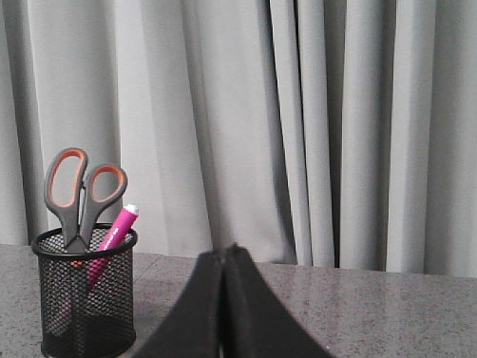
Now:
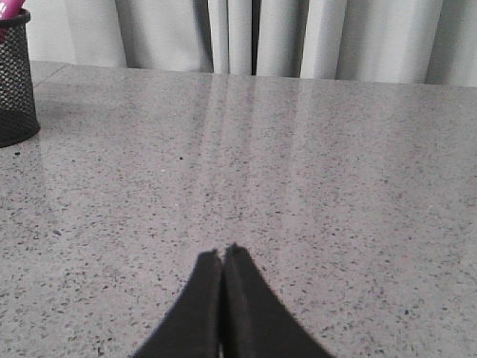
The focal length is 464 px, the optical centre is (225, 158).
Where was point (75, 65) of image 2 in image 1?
[167, 256]
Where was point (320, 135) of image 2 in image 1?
[415, 352]
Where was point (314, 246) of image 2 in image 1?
out of view
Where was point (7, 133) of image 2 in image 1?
[107, 346]
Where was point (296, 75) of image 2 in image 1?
[382, 268]
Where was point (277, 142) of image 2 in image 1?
out of view
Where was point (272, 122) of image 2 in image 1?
[361, 333]
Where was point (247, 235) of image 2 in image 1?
out of view
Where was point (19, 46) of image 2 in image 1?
[126, 262]
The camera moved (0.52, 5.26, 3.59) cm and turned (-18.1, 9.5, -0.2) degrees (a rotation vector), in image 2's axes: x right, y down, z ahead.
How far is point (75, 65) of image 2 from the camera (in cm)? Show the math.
Same point in image 1: (167, 256)
Lens distortion: small
Without the rotation = (167, 256) rotated by (18.1, -9.5, 0.2) degrees = (87, 108)
Disparity in y = 108 - 65 = 43 px
Pixels from centre = 108 - 158 = -50 px
Depth = (focal length * move down - pixels from centre * move ahead) / disparity = (464 * 5.26 - (-50) * 3.59) / 43 = (2440.64 - (-179.5)) / 43 = 2620.14 / 43 = 60.9 cm
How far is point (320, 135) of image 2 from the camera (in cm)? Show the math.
Same point in image 1: (415, 352)
Lens distortion: small
Without the rotation = (415, 352) rotated by (18.1, -9.5, 0.2) degrees = (319, 190)
Disparity in y = 190 - 135 = 55 px
Pixels from centre = 190 - 158 = 32 px
Depth = (focal length * move down - pixels from centre * move ahead) / disparity = (464 * 5.26 - 32 * 3.59) / 55 = (2440.64 - 114.88) / 55 = 2325.76 / 55 = 42.3 cm
